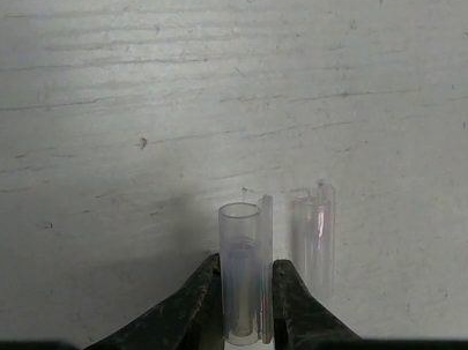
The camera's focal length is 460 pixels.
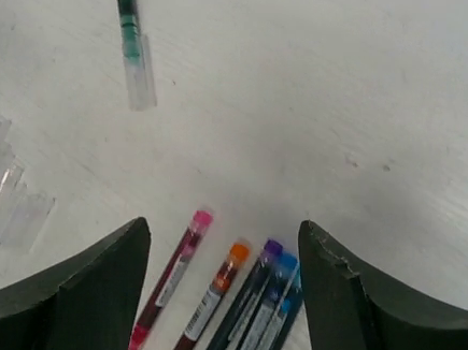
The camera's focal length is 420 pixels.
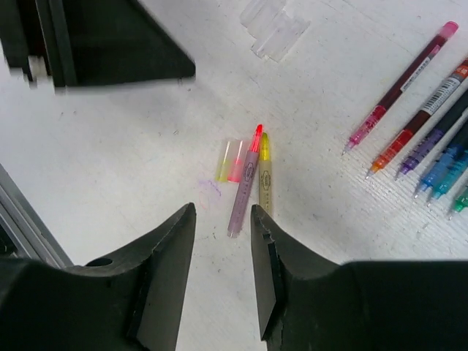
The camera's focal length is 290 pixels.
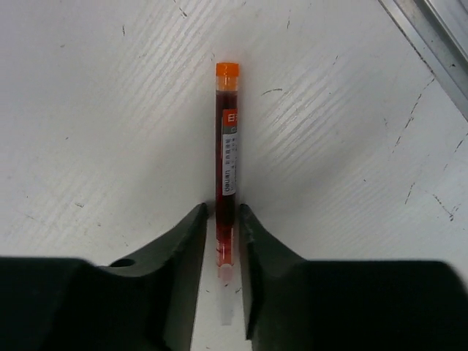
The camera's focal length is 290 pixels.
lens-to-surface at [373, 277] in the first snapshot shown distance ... 18.1 centimeters
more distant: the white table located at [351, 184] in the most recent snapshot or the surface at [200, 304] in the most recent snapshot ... the surface at [200, 304] in the most recent snapshot
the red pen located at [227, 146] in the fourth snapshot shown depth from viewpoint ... 12.6 centimeters
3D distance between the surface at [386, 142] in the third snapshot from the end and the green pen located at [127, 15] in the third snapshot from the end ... 16.4 centimeters
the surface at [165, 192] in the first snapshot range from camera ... 13.9 centimeters
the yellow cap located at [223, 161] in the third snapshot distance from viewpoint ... 27.3 centimeters
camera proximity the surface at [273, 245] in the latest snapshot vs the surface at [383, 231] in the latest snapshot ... the surface at [273, 245] in the latest snapshot
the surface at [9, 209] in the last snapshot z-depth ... 14.9 centimeters
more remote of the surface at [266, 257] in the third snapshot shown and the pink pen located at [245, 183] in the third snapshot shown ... the pink pen located at [245, 183] in the third snapshot shown
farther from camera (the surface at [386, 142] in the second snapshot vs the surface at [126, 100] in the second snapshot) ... the surface at [126, 100] in the second snapshot
